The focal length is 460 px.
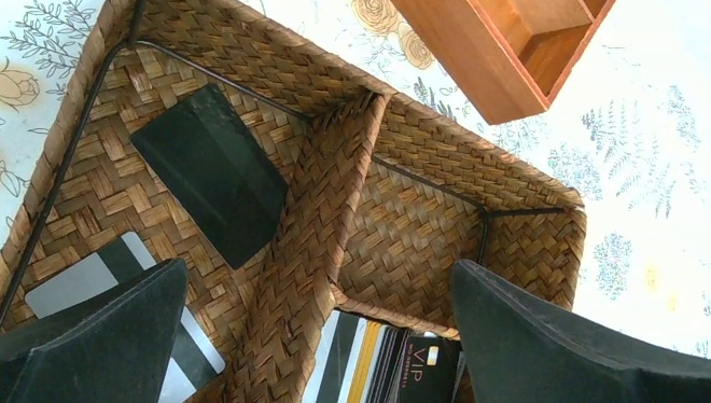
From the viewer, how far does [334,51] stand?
0.279 m

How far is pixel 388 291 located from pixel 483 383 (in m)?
0.167

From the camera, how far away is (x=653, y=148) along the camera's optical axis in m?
0.453

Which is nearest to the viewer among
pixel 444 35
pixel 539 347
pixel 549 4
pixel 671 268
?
pixel 539 347

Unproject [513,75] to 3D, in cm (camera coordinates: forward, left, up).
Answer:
(29.4, -9.7, 7.8)

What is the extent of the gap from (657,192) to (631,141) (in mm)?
60

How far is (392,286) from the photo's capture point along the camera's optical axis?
28.9 cm

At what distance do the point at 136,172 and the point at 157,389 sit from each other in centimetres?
12.0

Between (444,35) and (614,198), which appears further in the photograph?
(614,198)

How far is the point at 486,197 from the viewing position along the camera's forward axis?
30.9 cm

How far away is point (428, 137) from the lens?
0.771 feet

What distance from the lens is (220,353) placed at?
227mm

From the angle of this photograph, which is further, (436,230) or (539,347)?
(436,230)

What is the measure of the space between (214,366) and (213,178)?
9.4 cm

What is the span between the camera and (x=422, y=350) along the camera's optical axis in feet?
0.890

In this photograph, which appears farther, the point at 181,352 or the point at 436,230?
the point at 436,230

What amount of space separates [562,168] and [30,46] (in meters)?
0.364

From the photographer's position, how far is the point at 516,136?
35.7cm

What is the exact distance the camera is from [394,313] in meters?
0.195

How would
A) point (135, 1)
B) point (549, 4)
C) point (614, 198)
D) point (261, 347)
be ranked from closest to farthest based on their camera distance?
point (135, 1) < point (261, 347) < point (549, 4) < point (614, 198)

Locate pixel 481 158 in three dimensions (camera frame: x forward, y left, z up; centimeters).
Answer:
(24.3, -6.4, 2.2)

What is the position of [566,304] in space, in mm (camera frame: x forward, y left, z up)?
(257, -114, -56)

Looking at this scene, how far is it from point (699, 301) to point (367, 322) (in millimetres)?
411
